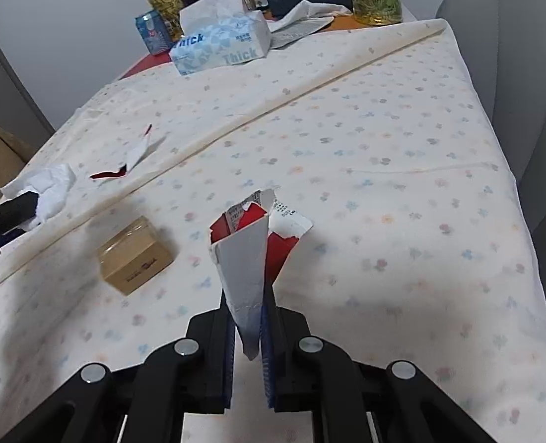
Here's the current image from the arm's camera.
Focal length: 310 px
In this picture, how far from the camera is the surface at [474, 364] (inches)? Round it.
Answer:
4 inches.
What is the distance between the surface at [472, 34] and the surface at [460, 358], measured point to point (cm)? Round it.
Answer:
52 centimetres.
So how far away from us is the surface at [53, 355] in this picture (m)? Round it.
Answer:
0.17 metres.
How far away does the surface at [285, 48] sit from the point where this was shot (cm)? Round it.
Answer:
39 centimetres.
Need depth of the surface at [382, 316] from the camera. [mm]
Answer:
144 millimetres.
